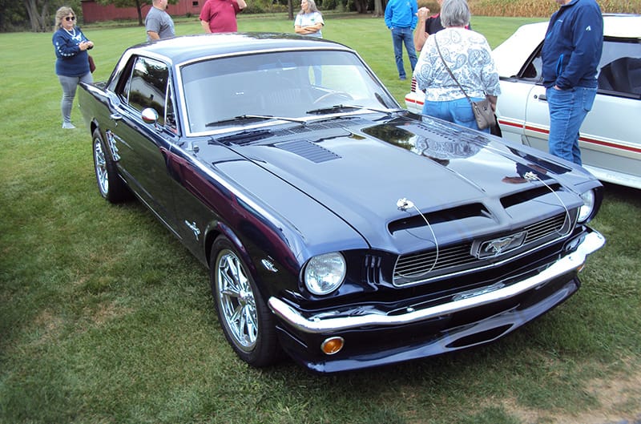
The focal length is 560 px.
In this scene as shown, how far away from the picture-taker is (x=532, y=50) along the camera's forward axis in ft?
18.6

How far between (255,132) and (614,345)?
252 cm

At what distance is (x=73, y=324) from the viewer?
360 cm

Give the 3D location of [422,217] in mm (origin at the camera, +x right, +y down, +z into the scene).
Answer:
(481, 26, 2658)

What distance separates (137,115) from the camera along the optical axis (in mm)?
4512

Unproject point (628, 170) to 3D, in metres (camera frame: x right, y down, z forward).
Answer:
(2.70, -0.37, 4.95)

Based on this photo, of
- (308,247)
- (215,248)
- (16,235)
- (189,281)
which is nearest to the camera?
(308,247)

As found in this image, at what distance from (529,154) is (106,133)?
376 cm

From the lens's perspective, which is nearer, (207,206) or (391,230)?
(391,230)

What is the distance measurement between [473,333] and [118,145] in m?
3.54

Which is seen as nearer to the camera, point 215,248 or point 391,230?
point 391,230

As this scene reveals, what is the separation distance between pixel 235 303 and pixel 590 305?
88.5 inches

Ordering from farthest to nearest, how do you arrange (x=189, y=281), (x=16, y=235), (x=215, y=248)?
(x=16, y=235) > (x=189, y=281) > (x=215, y=248)

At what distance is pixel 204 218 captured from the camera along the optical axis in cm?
331

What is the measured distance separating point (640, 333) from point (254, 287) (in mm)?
2299

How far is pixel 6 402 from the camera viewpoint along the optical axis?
2.86 metres

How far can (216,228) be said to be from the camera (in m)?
3.13

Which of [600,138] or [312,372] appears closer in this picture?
[312,372]

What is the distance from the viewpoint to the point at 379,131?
378 centimetres

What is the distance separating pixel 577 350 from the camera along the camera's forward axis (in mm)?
3184

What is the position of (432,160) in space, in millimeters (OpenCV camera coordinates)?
(639, -293, 3229)

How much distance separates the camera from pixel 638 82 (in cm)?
499

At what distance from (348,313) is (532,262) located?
1123 mm
